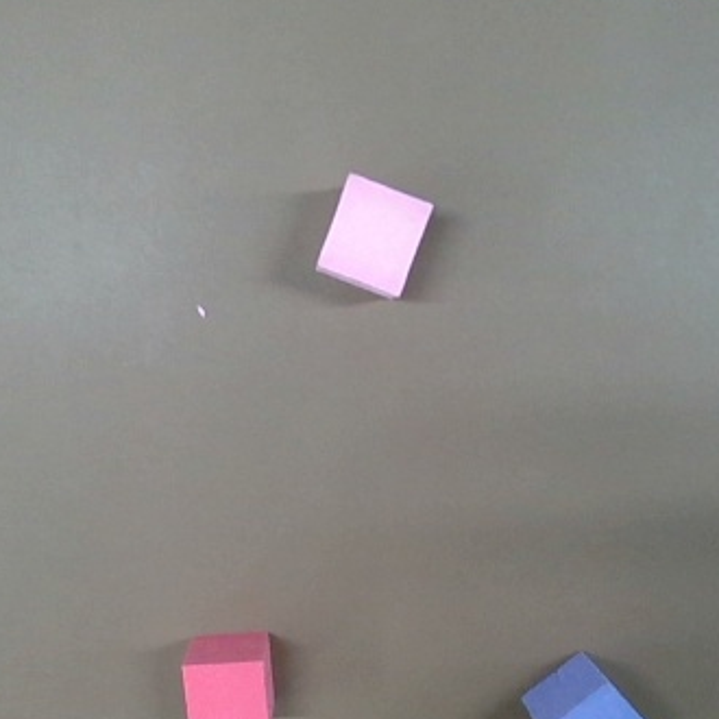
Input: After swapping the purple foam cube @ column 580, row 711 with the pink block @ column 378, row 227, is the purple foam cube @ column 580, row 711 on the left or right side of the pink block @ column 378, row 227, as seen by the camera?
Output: left
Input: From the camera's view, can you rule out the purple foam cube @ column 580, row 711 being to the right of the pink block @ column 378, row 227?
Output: no
